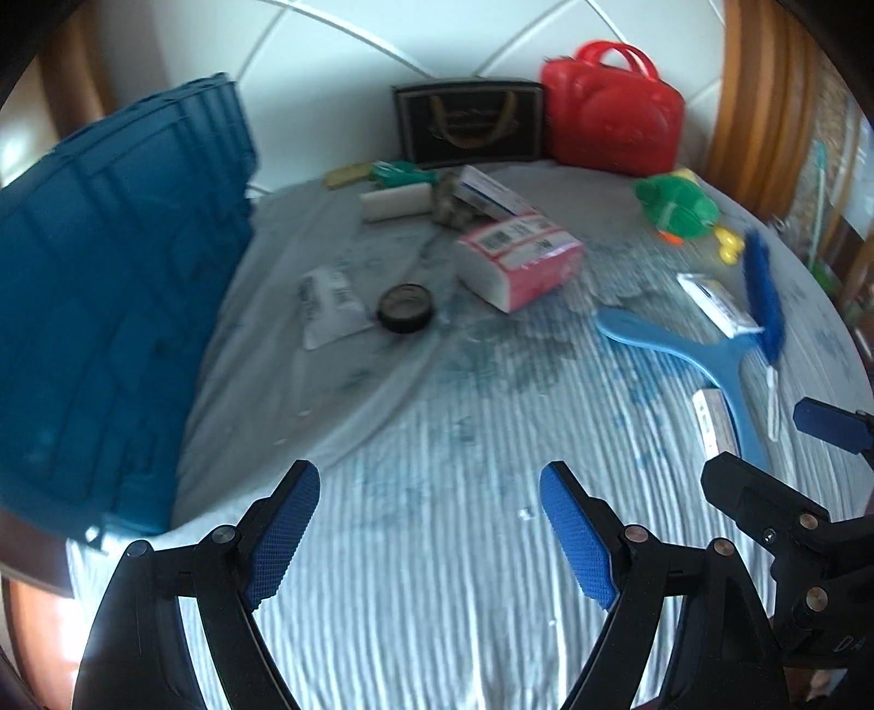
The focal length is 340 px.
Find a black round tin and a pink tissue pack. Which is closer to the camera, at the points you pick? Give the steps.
Black round tin: at (406, 308), depth ≈ 32.8 cm
Pink tissue pack: at (519, 259), depth ≈ 29.4 cm
Compare the depths: 29.4 < 32.8
Closer: pink tissue pack
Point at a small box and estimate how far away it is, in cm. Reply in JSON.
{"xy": [485, 194], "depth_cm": 36.8}
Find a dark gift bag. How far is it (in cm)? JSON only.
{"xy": [469, 123], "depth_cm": 48.7}
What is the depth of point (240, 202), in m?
0.361
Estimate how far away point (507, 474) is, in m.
0.241
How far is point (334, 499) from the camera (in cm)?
24.2
